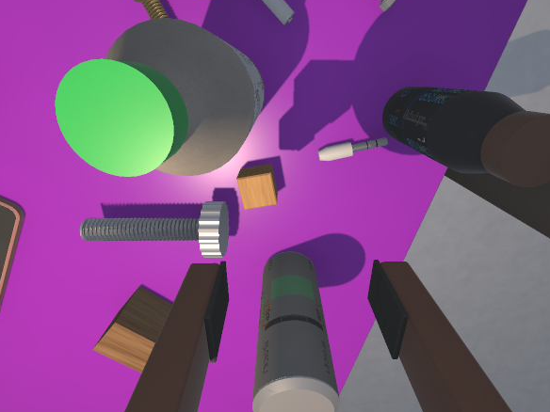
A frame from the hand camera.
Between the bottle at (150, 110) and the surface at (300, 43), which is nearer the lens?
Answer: the bottle at (150, 110)
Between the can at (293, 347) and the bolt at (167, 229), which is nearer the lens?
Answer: the can
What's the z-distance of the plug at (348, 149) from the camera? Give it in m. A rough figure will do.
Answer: 0.23 metres
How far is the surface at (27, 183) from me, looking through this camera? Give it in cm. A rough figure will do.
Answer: 26 centimetres
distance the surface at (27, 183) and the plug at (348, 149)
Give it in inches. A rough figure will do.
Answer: 11 inches
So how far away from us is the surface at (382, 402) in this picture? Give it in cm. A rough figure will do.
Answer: 169 centimetres
